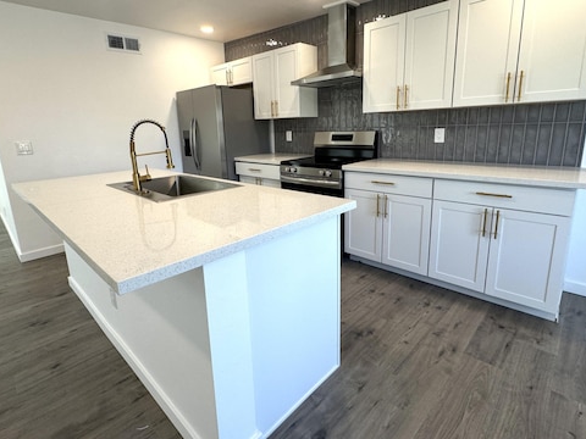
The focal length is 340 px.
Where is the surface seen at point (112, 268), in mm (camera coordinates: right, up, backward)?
(-470, -129, -875)

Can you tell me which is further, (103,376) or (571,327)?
(571,327)

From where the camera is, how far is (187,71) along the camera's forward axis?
172 inches

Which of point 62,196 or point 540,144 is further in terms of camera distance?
point 540,144

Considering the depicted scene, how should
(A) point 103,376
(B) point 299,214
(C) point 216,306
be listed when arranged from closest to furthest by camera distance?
(C) point 216,306
(B) point 299,214
(A) point 103,376

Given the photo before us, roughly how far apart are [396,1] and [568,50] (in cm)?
152

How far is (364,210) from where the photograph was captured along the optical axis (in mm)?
2962

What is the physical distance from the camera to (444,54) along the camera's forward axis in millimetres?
2556

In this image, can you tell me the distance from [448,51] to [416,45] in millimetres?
255

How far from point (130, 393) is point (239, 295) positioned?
1.03 metres

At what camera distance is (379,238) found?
2909 mm

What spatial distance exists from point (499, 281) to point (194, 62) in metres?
4.18

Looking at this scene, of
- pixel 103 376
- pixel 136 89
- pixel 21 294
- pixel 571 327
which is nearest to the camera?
pixel 103 376

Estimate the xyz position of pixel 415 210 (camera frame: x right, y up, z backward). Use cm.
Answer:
(93, 7, -264)

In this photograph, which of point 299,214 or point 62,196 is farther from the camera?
point 62,196

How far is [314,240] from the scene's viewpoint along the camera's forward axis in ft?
5.01

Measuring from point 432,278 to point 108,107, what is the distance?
373cm

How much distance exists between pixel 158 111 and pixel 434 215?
3406 mm

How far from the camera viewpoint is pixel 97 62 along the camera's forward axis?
361 centimetres

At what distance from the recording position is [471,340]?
2.06 m

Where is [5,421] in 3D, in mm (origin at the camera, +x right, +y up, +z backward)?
(-1322, -928, -1528)

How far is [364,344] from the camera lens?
2.04 metres

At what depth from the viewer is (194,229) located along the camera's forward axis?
1208 millimetres
